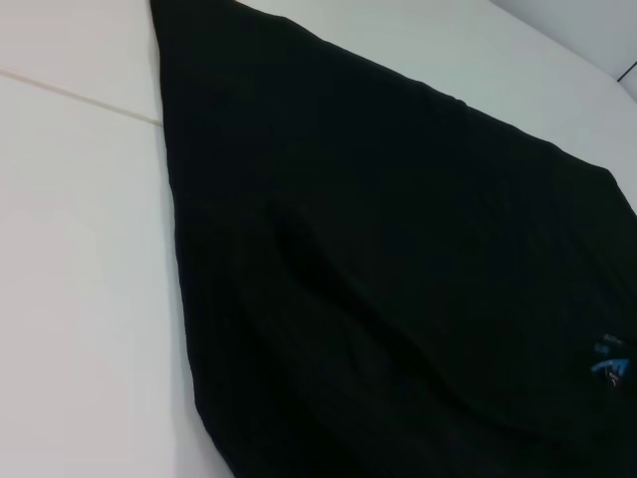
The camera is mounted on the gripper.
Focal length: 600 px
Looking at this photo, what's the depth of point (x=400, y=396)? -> 25.9 cm.
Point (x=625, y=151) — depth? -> 78.7 cm.
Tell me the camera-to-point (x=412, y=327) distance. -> 30.1 cm.
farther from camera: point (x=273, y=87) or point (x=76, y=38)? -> Point (x=273, y=87).
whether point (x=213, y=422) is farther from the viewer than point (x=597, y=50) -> Nope.
